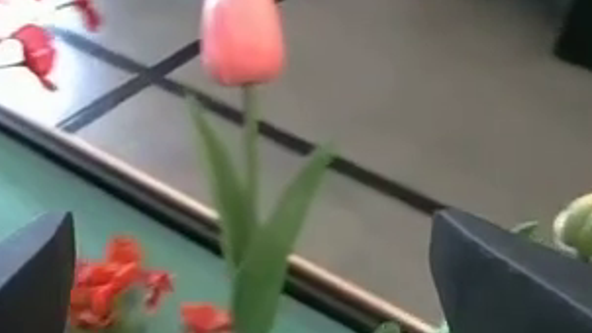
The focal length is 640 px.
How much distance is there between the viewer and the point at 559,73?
99.54 inches

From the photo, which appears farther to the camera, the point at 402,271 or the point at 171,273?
the point at 402,271

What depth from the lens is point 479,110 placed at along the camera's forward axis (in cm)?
227.5

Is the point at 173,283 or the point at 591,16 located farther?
the point at 591,16

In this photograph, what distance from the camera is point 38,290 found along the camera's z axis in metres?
0.084

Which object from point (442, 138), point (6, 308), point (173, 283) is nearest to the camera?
point (6, 308)

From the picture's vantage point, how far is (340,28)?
262.5 cm

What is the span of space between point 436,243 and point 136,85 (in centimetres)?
214.0

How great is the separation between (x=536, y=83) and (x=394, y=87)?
1.777ft

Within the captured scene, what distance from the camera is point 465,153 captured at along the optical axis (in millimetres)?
2085

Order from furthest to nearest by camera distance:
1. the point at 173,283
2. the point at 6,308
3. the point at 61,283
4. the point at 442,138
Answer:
the point at 442,138 > the point at 173,283 > the point at 61,283 > the point at 6,308

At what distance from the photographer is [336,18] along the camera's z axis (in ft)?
8.797

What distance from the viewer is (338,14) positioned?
271.4cm

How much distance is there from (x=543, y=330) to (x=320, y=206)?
1.748 m

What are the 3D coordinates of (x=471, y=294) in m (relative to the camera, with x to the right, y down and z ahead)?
(0.025, 0.019, 0.099)

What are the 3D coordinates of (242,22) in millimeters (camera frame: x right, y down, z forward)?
(-20, -52, 227)

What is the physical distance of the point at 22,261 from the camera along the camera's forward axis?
0.263ft

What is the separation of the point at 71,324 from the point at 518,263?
41.4cm

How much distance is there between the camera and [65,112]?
199.8cm

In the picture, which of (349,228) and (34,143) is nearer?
(34,143)

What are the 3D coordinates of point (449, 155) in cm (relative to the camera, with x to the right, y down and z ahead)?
(47.0, -3.6, 206.7)

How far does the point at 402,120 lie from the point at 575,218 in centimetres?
199.8

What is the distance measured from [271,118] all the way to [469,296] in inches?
79.61
